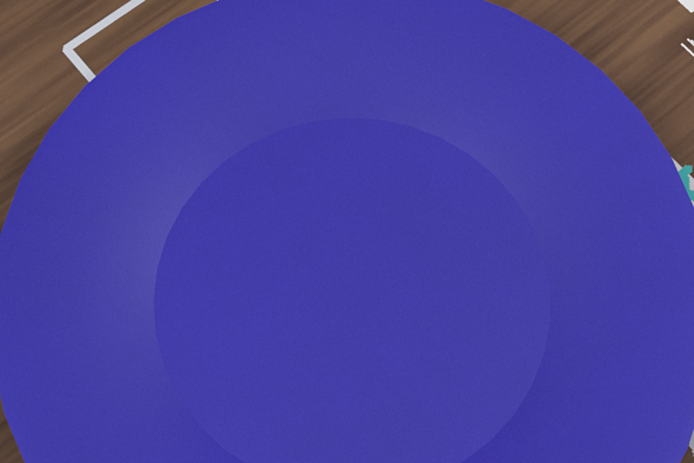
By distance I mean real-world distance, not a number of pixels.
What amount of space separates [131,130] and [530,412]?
128mm

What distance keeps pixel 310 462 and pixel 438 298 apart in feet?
0.177

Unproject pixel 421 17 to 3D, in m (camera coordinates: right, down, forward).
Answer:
(0.021, -0.059, 0.347)

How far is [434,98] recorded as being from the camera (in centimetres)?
34.3

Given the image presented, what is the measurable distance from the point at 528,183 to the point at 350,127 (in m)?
0.051

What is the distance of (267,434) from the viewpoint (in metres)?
0.311

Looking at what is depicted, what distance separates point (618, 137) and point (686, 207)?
0.026 m

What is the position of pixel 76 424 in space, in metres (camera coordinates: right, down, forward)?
(-0.066, 0.047, 0.304)

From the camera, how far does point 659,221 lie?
0.324 metres

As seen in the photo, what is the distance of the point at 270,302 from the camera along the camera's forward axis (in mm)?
324

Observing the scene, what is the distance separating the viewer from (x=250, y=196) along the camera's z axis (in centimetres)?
33.6

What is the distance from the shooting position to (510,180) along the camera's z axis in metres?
0.337

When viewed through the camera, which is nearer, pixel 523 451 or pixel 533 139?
pixel 523 451

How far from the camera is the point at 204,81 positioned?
1.119ft

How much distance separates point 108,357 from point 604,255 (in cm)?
12.9

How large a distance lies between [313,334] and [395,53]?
0.082 meters

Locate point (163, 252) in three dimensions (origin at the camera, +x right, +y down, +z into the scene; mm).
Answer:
(-48, 6, 330)

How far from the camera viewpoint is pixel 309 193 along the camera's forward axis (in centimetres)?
33.6

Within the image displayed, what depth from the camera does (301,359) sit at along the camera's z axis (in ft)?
1.045

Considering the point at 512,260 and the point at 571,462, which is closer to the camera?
the point at 571,462
